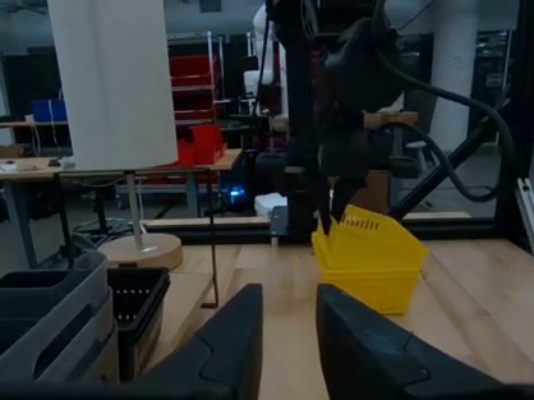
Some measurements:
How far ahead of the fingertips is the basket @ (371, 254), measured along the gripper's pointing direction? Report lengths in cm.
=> 36.9
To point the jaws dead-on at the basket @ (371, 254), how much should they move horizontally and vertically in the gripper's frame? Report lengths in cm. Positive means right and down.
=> (12.5, 14.1)
